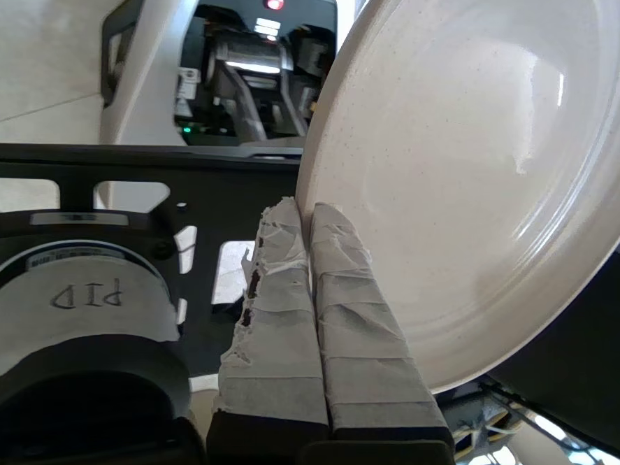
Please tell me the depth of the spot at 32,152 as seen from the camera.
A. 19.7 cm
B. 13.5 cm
A
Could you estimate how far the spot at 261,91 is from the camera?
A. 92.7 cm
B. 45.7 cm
A
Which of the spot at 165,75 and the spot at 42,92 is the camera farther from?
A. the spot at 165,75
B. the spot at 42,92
B
